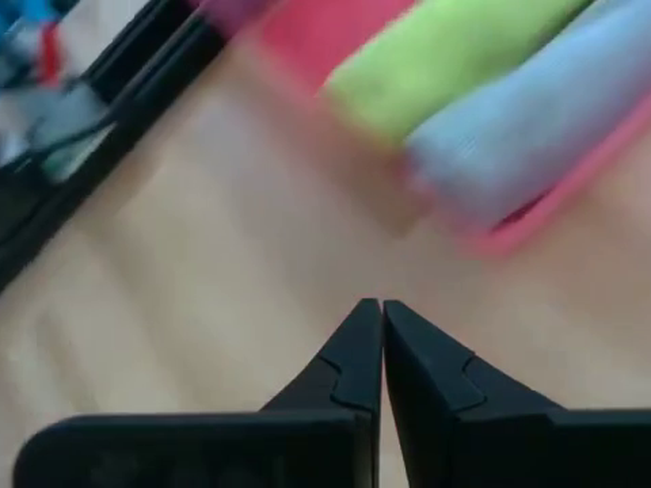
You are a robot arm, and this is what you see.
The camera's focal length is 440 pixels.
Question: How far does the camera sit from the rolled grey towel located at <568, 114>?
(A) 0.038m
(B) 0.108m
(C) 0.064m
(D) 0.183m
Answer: (D)

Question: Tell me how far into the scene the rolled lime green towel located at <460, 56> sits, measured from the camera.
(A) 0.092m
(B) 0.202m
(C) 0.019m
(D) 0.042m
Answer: (B)

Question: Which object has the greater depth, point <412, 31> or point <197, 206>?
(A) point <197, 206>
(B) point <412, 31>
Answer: (A)

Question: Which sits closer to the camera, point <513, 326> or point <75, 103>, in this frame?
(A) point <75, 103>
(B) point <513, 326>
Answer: (B)

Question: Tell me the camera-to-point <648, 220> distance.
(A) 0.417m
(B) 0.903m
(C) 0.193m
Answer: (C)

